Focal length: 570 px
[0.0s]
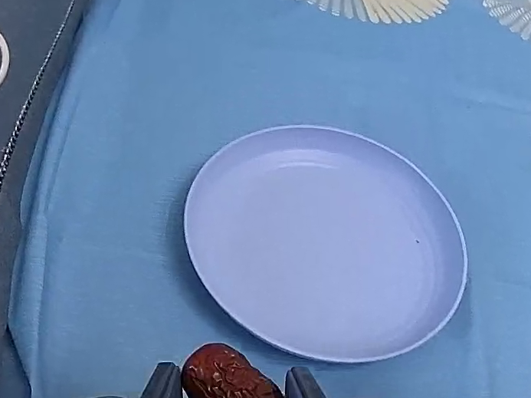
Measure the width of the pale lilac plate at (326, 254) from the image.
The pale lilac plate at (326, 254) is approximately 19.8cm in width.
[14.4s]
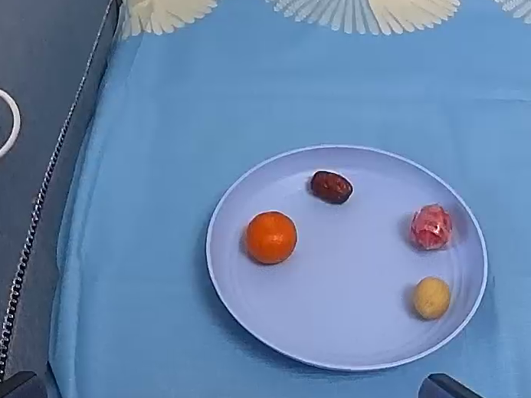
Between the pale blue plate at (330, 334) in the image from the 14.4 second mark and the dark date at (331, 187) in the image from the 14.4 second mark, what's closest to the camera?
Checking the pale blue plate at (330, 334) in the image from the 14.4 second mark against the dark date at (331, 187) in the image from the 14.4 second mark, the one with less depth is the pale blue plate.
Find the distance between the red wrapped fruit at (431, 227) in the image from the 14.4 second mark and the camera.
From where the picture was taken, the red wrapped fruit at (431, 227) in the image from the 14.4 second mark is about 38.9cm away.
